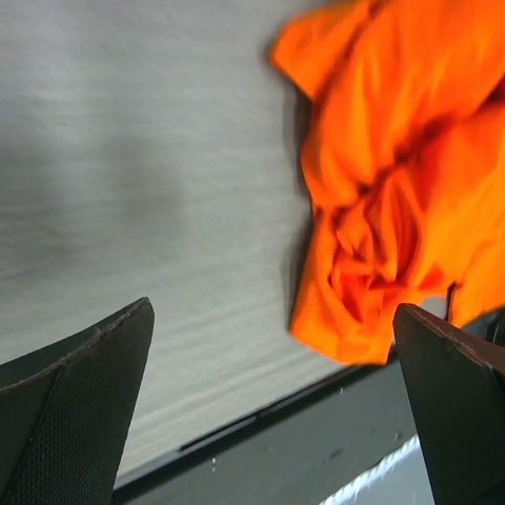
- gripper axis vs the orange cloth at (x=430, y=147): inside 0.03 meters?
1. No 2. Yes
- 1
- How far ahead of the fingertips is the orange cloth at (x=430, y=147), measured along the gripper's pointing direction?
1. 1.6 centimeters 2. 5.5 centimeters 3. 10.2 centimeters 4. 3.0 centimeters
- 3
